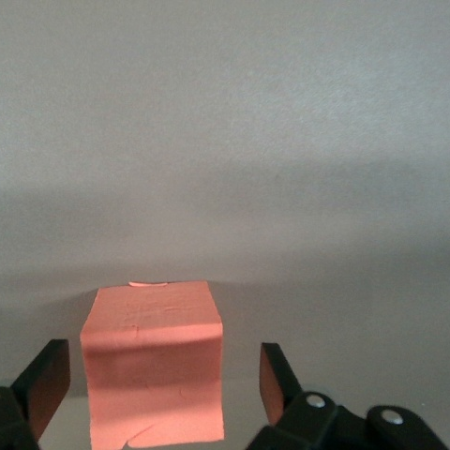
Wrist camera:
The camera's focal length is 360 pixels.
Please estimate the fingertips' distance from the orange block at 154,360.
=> About 1.4 centimeters
